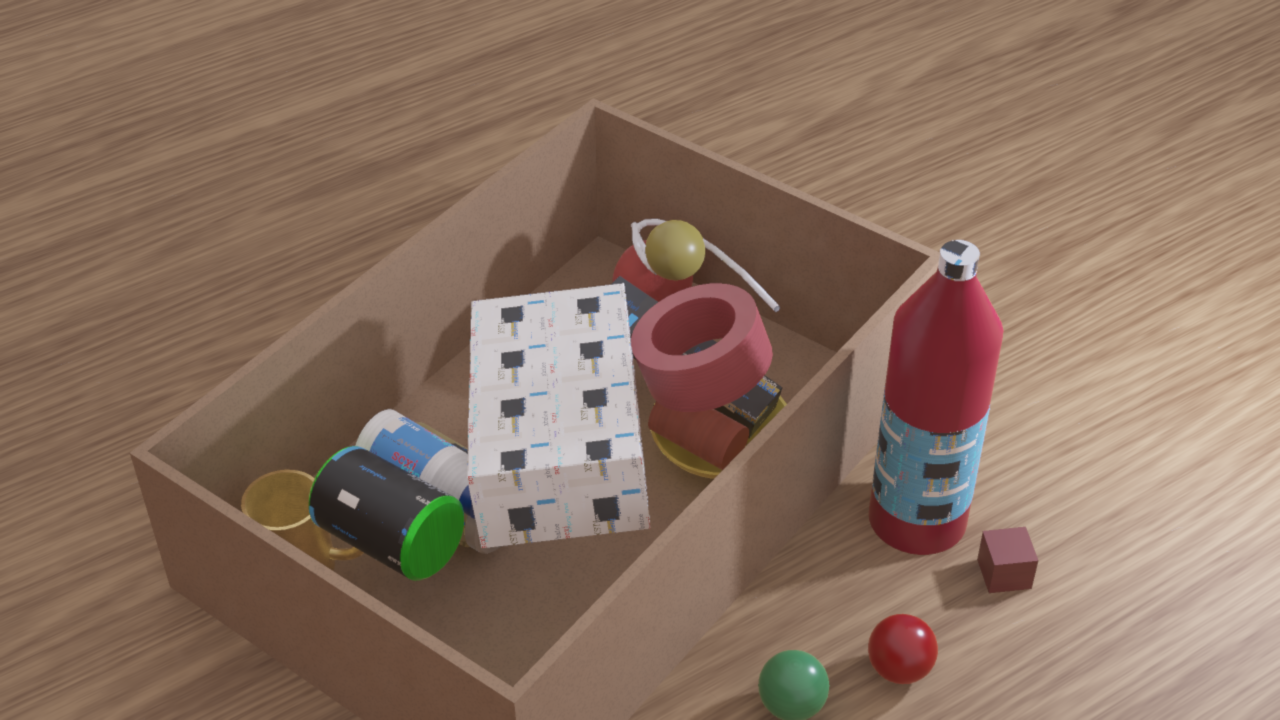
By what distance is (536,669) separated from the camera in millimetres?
1252

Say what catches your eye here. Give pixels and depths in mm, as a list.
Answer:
- block (1007,559): 1492 mm
- ball (902,648): 1410 mm

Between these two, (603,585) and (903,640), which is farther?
(603,585)

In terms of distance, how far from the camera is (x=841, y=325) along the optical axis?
1700 millimetres

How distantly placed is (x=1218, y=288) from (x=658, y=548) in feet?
2.528

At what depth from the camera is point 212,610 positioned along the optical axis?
149.3 centimetres

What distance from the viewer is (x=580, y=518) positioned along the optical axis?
1.382 meters

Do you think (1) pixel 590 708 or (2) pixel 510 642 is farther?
(2) pixel 510 642

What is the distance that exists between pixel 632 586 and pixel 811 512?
1.009ft

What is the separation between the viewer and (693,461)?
1.618 metres

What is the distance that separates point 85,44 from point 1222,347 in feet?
4.438

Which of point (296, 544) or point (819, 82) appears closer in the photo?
point (296, 544)

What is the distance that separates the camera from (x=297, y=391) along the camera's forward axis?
1.538m

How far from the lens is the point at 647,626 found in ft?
4.504

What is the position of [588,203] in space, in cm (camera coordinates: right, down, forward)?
(-5.3, -16.1, 181.0)

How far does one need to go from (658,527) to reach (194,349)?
513mm

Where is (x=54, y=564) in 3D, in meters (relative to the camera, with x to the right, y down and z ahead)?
(-0.513, 0.179, 1.543)

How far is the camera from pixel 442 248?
5.340 ft
